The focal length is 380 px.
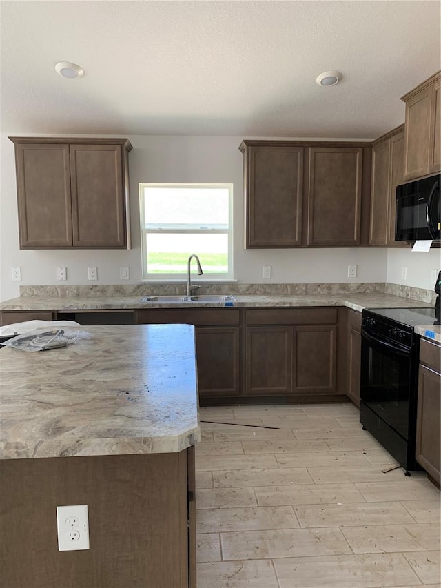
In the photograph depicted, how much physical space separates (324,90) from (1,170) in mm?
2988

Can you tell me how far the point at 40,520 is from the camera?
967 mm

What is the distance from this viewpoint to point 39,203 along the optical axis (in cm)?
339

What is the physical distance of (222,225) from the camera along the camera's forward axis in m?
3.92

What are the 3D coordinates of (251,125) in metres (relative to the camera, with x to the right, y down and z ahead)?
(0.28, -1.52, 3.46)

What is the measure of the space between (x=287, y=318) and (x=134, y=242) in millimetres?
1681

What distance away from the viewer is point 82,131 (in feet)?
11.8

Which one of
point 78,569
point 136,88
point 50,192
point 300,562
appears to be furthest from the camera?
point 50,192

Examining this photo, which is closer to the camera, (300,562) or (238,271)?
(300,562)

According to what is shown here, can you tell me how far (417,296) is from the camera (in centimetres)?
336

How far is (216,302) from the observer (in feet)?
10.8

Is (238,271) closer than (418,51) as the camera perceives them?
No

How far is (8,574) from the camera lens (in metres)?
0.98

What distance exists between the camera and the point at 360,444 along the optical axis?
2742 millimetres

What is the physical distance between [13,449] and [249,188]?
9.93 ft

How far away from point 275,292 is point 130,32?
8.31ft

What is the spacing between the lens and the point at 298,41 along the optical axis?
2.12 m

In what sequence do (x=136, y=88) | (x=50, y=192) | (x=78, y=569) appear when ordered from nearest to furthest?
1. (x=78, y=569)
2. (x=136, y=88)
3. (x=50, y=192)

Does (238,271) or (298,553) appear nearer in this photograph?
(298,553)

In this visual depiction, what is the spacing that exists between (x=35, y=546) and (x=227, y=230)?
3268mm

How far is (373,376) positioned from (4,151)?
3829 millimetres

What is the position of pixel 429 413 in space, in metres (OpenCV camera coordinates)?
(1.18, 0.68, 2.16)

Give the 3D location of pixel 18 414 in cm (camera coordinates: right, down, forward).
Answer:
(-53, 32, 101)
